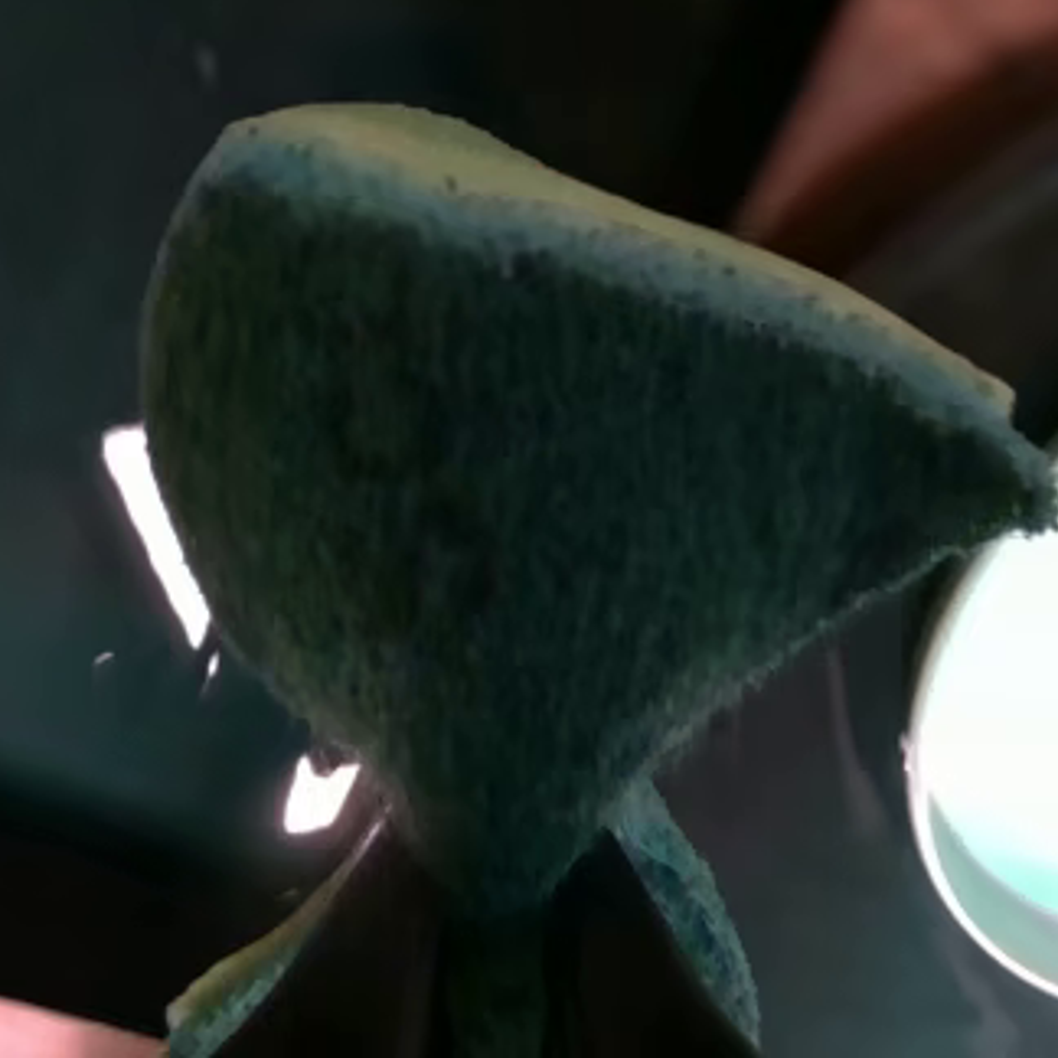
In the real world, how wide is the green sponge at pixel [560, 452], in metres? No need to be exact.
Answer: Width-wise, the green sponge at pixel [560, 452] comes in at 0.05m.
